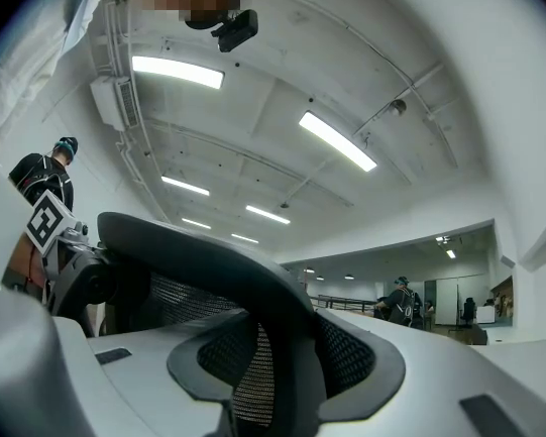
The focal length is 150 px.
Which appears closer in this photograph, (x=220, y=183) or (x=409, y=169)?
(x=409, y=169)

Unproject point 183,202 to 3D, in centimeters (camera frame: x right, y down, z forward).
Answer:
(-360.8, -69.4, 574.1)

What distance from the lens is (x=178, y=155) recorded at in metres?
3.427

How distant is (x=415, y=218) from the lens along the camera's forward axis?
79.85 inches

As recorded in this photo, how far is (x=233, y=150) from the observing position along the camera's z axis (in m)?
2.848

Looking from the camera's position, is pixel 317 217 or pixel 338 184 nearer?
pixel 338 184

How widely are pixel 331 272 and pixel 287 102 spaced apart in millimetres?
6035

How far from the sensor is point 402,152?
1.879 meters

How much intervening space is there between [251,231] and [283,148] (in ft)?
14.145

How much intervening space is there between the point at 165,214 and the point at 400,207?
7063 mm

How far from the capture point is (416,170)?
203.0 cm

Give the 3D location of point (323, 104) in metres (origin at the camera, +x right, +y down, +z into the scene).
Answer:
(0.657, -1.595, 1.796)

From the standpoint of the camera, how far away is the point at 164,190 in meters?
4.755

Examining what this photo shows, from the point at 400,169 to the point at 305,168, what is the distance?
1.787 meters

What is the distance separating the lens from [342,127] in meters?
1.994

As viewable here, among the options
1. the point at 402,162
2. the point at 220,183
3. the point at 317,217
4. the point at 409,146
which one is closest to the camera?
the point at 409,146

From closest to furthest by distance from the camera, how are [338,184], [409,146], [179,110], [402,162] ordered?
[409,146], [402,162], [179,110], [338,184]

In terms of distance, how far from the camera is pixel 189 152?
3294 mm

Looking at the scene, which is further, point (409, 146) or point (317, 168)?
point (317, 168)

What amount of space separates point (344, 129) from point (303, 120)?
2.885ft

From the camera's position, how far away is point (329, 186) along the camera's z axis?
10.817 feet

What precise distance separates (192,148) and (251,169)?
1448mm

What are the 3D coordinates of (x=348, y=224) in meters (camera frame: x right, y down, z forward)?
(1.922, 0.131, 3.588)
